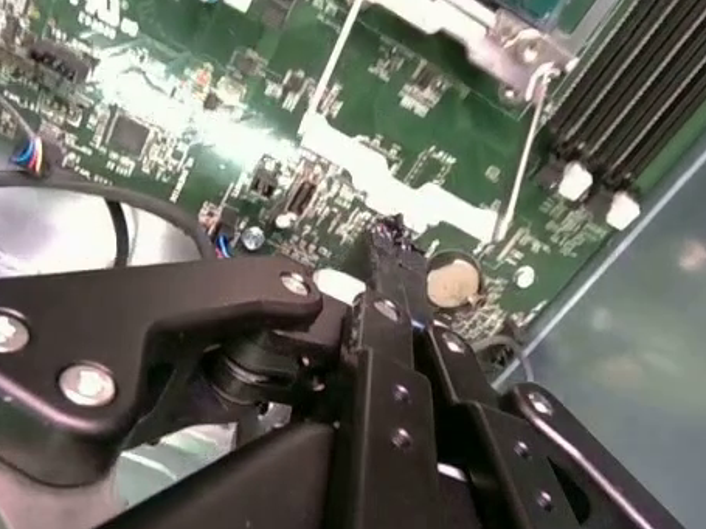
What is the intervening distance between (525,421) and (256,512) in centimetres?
5.4

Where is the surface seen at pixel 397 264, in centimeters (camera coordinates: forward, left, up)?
(15.5, -1.1, 0.0)

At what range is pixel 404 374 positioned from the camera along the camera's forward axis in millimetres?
100

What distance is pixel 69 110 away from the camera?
19.8 cm

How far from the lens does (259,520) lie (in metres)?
0.067

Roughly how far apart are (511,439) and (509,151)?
133 mm

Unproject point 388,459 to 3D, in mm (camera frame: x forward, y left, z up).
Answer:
(78, -5, -25)

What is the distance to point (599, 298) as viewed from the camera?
217 millimetres

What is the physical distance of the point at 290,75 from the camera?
19.5 centimetres

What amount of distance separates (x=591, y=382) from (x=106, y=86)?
183mm

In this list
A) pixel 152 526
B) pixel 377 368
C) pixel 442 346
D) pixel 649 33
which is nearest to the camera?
pixel 152 526

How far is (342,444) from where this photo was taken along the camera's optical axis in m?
0.081

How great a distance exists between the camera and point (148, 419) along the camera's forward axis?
9.5 cm

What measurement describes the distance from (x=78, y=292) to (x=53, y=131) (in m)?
0.142

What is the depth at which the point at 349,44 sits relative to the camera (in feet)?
0.627

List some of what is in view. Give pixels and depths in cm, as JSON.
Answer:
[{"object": "cpu cover", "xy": [387, 176], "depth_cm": 21.2}]

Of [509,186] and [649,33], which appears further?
[509,186]

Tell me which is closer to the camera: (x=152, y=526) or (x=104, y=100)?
(x=152, y=526)
